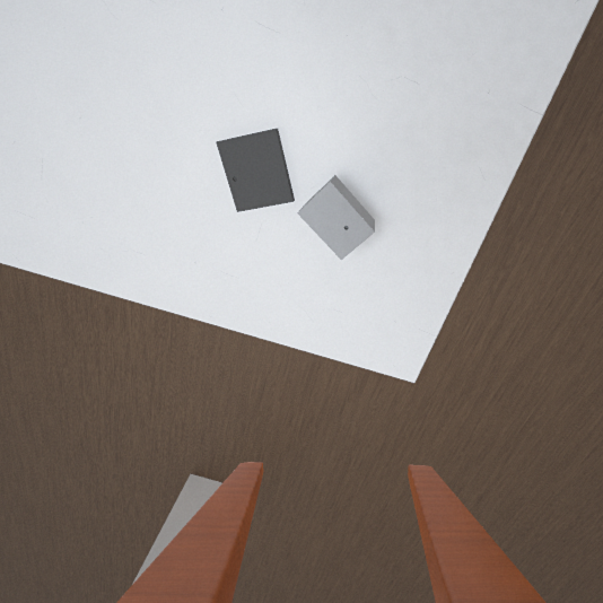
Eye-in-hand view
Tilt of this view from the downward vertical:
28 deg
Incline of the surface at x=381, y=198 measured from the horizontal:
0 deg
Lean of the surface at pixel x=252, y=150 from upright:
90 deg
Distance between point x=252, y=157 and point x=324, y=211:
0.110 m
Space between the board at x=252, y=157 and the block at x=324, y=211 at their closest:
0.013 m
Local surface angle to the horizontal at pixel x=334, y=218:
0 deg
